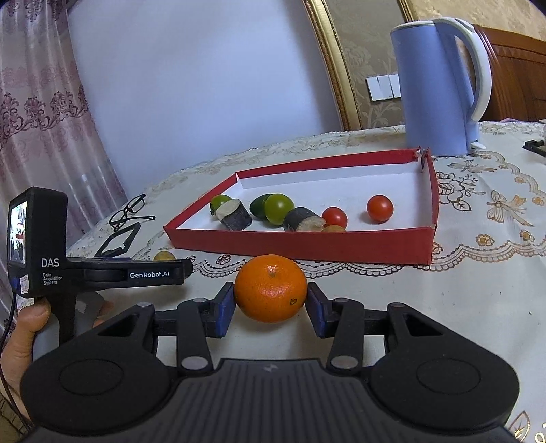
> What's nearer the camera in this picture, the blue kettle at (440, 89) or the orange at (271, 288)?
The orange is the nearer one.
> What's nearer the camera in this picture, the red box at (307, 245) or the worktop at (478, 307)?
The worktop is the nearer one.
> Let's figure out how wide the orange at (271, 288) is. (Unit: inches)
Just about 1.4in.
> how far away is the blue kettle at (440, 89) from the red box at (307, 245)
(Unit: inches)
Somewhere around 13.2in.
